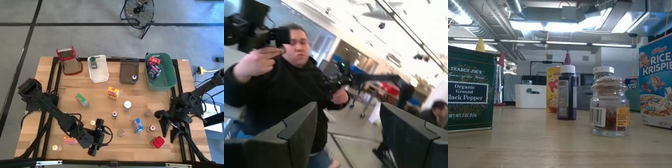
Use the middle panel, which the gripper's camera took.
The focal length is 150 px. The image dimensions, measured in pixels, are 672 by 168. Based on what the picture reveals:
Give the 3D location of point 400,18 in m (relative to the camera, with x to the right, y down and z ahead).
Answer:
(1.551, -1.564, 3.623)

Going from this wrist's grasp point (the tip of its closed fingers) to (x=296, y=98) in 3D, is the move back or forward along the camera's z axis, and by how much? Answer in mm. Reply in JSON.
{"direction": "forward", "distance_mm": 498}

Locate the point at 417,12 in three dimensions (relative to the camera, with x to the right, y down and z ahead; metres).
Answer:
(1.676, -1.466, 3.099)

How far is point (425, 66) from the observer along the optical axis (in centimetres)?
464.4

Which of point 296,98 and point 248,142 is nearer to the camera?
point 248,142

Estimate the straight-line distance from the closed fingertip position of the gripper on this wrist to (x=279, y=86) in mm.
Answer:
530

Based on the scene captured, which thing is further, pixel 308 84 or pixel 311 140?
pixel 308 84

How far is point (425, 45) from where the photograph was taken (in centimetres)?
420.1

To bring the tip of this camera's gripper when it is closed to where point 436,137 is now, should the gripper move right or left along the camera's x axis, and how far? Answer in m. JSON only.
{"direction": "right", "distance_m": 0.029}

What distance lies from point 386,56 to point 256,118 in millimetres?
4953

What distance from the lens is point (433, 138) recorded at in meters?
0.059

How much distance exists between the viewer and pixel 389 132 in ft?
0.302

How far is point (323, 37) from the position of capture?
4654 mm

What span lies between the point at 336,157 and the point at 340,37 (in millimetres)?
3620

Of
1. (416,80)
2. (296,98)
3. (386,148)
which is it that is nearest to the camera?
(296,98)

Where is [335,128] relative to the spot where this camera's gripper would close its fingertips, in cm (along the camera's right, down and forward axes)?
(-2.5, 82.1, 275.8)

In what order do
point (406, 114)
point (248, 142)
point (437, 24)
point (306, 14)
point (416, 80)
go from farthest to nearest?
point (416, 80) > point (306, 14) > point (437, 24) > point (406, 114) > point (248, 142)

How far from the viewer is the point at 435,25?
3256mm

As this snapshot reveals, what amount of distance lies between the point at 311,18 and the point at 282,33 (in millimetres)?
4392

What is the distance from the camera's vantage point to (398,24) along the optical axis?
143.40 inches

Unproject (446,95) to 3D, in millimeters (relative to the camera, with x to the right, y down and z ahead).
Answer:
(2969, 306, 4039)

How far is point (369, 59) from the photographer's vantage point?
5.021 metres

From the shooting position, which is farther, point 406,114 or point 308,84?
point 308,84

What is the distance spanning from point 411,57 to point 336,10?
8.815 ft

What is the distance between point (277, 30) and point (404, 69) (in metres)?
5.081

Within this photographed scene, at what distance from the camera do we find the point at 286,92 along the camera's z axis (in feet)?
1.949

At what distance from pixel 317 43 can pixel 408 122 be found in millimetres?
4776
